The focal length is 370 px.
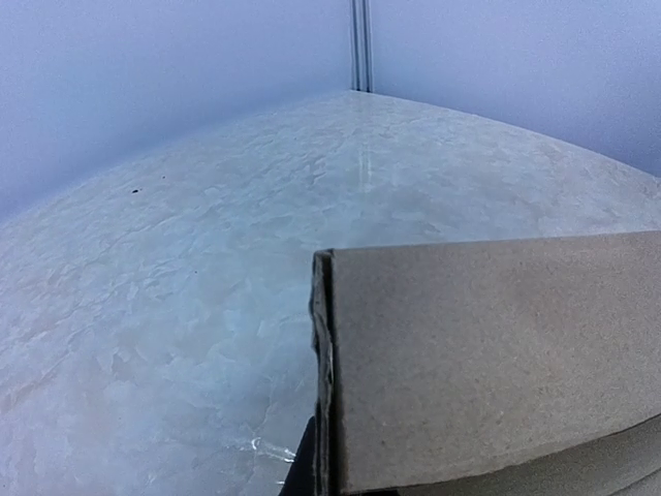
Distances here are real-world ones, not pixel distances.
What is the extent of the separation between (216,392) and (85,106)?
1.477ft

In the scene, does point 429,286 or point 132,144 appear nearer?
point 429,286

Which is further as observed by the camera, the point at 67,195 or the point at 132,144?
the point at 132,144

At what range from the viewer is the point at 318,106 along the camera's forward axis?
0.56m

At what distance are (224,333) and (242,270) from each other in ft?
0.18

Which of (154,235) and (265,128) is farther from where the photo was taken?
(265,128)

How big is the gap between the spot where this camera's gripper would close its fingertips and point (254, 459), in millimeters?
61

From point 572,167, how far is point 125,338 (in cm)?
44.4

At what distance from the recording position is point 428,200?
29.1cm

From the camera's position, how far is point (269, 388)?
0.526 ft

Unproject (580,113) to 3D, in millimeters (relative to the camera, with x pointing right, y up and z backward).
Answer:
(362, 196, -418)

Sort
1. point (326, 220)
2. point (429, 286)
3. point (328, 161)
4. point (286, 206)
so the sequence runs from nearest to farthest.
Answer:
point (429, 286) < point (326, 220) < point (286, 206) < point (328, 161)

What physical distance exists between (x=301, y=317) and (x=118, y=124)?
0.43 metres

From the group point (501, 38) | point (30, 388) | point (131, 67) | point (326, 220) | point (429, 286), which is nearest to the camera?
point (429, 286)

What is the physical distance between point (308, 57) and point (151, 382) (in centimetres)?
61.9

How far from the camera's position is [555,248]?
0.07 meters

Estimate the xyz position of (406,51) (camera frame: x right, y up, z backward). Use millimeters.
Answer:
(141, 373, -611)

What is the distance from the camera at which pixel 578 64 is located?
1.276 ft

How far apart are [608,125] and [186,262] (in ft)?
1.79

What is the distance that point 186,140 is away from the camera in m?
0.49

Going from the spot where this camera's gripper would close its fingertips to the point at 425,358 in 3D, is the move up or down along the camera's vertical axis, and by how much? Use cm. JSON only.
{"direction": "up", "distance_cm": 3.4}

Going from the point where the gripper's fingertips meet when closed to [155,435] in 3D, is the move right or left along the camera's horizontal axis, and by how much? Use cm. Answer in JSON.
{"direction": "left", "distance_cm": 8.2}

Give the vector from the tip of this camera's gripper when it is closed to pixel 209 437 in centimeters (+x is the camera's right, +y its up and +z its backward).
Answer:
(-5.5, -3.2, -4.5)

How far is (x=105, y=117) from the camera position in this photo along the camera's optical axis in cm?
42.1

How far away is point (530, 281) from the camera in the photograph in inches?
2.50

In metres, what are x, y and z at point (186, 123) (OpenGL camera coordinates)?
(-0.226, 0.194, -0.514)

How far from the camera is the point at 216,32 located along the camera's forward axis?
477 millimetres
